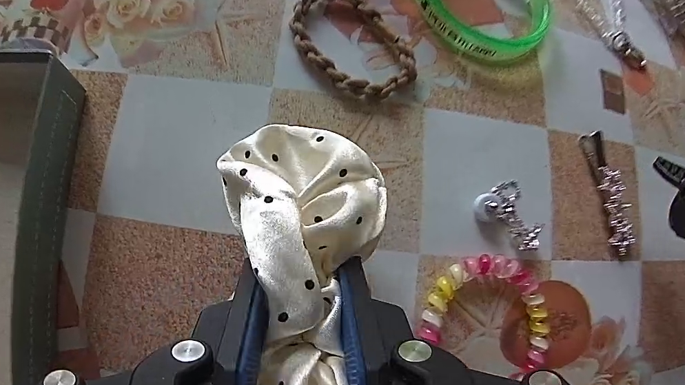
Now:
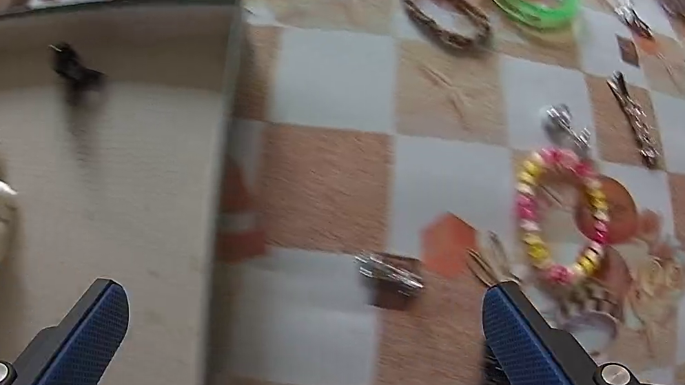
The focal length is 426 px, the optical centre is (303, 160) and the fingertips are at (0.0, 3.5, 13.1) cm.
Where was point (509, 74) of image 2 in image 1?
[435, 138]
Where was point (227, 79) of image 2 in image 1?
[29, 165]
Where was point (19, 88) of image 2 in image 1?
out of view
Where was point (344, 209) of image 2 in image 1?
[179, 335]
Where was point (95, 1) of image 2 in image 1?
out of view
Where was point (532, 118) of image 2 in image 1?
[459, 207]
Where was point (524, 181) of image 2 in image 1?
[431, 306]
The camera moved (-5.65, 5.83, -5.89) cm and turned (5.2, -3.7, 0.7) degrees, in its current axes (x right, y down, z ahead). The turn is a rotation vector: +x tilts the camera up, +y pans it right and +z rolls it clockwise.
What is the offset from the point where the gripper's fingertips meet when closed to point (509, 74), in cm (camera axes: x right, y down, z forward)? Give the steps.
Same point in image 1: (435, 138)
Lens distortion: too large to triangulate
Estimated depth: about 23.4 cm
Right of the camera: about 12.6 cm
Down from the camera: about -5.3 cm
Offset = (right, down, depth) - fingertips = (12.6, -5.3, 23.4) - (0.0, 3.5, 13.1) = (12.6, -8.8, 10.3) cm
Is that point where the fingertips would close? no
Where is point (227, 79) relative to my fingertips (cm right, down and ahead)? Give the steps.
Same point in image 1: (29, 165)
Lens distortion: too large to triangulate
Estimated depth: about 19.2 cm
Right of the camera: about -3.5 cm
Down from the camera: about -3.8 cm
Offset = (right, down, depth) - fingertips = (-3.5, -3.8, 19.2) - (0.0, 3.5, 13.1) = (-3.5, -7.3, 6.1) cm
Is that point where the fingertips would close? no
